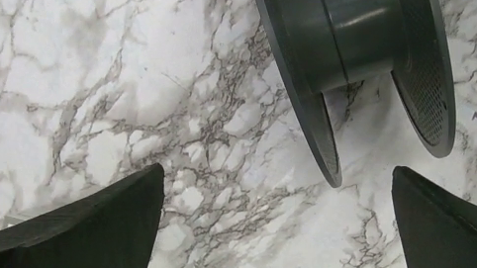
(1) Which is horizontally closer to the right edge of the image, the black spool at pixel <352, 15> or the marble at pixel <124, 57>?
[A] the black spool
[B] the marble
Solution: [A] the black spool
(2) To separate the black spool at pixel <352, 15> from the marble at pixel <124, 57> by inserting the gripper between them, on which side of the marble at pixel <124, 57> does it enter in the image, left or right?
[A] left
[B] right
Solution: [B] right
